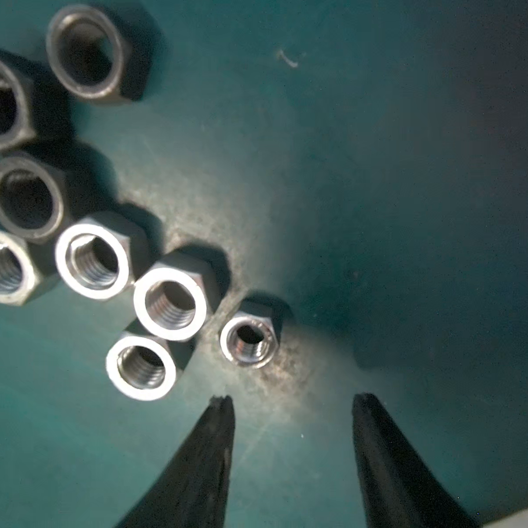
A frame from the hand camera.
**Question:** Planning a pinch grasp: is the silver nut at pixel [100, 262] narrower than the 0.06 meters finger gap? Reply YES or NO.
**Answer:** YES

